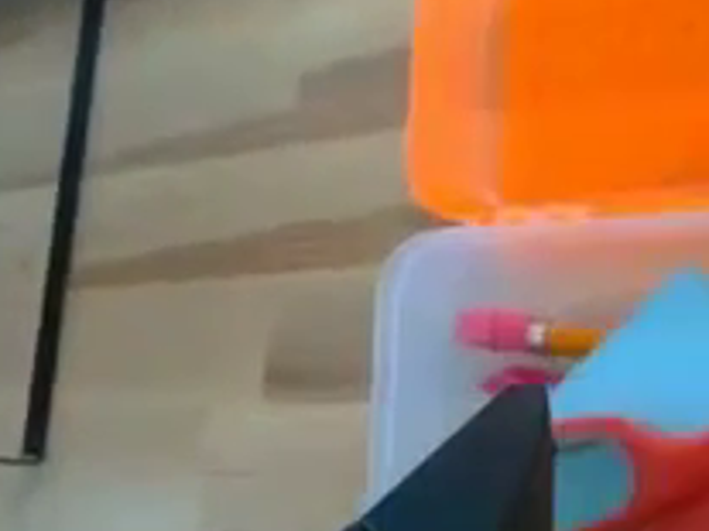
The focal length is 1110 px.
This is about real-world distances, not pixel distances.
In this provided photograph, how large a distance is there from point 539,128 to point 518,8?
4.2 centimetres

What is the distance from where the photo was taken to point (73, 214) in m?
0.458

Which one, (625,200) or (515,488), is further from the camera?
(625,200)

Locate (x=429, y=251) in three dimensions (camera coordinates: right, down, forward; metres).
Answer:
(0.022, -0.004, 0.309)

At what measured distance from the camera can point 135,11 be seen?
46.5 cm

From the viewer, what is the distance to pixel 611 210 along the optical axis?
30.9cm

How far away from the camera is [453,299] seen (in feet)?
1.063

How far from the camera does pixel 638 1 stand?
12.56 inches

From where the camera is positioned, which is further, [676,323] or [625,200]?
[625,200]

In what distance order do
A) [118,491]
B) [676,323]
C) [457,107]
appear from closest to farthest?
[676,323]
[457,107]
[118,491]

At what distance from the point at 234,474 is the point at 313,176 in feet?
0.334

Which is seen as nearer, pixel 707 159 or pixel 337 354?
pixel 707 159

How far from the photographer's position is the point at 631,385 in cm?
26.5

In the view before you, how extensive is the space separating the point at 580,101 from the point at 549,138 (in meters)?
0.015

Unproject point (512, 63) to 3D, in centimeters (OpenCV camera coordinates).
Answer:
(4.9, -6.3, 34.1)

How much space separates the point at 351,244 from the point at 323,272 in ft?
0.044

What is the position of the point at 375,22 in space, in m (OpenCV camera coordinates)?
(0.008, -0.083, 0.385)

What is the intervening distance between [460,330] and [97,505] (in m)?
0.165

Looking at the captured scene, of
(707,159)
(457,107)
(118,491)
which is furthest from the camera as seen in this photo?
(118,491)

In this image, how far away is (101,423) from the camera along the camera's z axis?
0.423m

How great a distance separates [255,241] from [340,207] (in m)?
0.037

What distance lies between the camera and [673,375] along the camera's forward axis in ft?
0.856

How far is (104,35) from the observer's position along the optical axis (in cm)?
47.2
